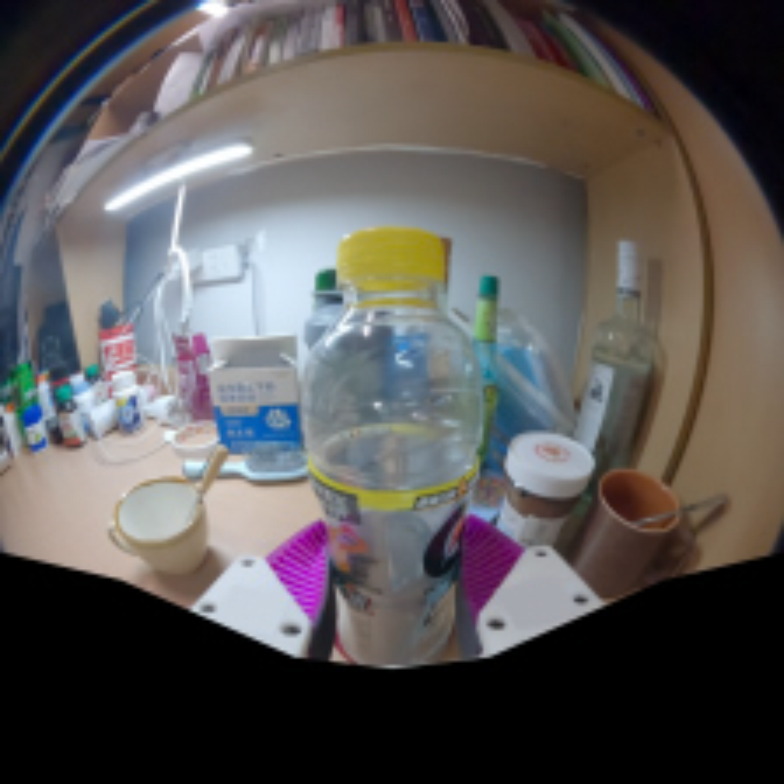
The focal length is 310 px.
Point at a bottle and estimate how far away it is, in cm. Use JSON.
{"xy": [390, 439], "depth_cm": 7.8}
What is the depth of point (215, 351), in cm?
37.1
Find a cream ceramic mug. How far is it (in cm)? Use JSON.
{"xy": [159, 526], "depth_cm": 20.4}
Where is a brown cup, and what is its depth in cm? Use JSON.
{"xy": [631, 533], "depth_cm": 16.3}
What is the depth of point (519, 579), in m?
0.08
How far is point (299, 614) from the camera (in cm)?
6.6
